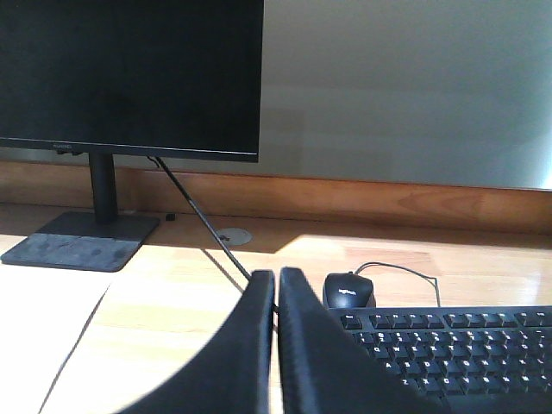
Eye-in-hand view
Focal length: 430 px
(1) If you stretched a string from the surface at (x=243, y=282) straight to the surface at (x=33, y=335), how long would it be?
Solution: The real-world distance between the surface at (x=243, y=282) and the surface at (x=33, y=335) is approximately 0.250m.
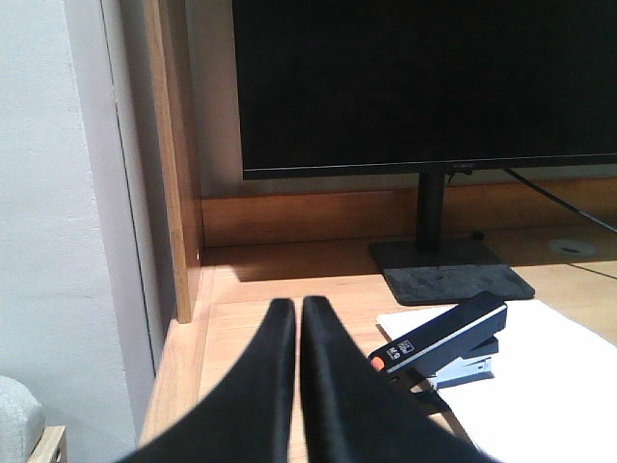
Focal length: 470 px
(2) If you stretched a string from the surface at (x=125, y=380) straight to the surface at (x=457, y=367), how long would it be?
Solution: The real-world distance between the surface at (x=125, y=380) and the surface at (x=457, y=367) is approximately 0.388m.
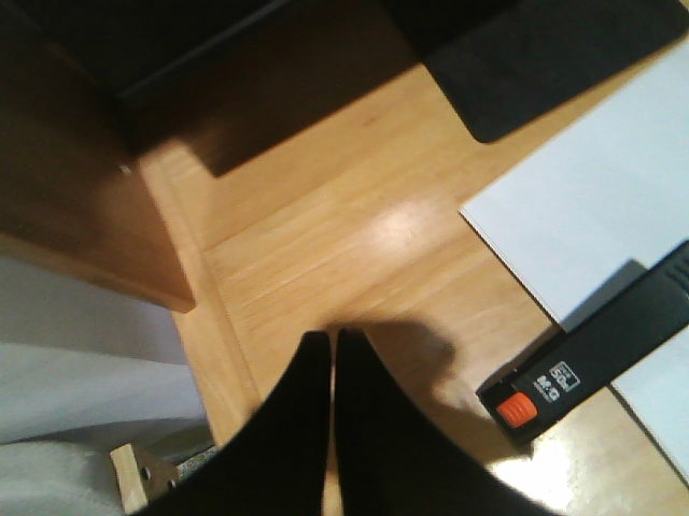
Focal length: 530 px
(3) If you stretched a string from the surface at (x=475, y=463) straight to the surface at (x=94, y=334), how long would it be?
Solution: The real-world distance between the surface at (x=475, y=463) and the surface at (x=94, y=334) is approximately 0.405m.
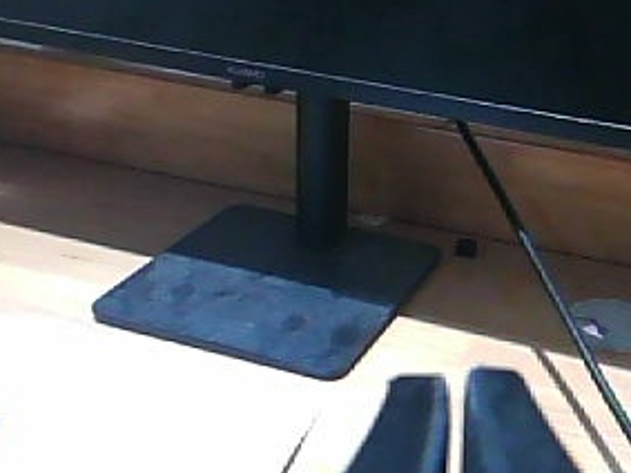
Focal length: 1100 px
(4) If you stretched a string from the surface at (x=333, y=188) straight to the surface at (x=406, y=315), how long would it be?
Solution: The real-world distance between the surface at (x=333, y=188) and the surface at (x=406, y=315) is approximately 0.113m.
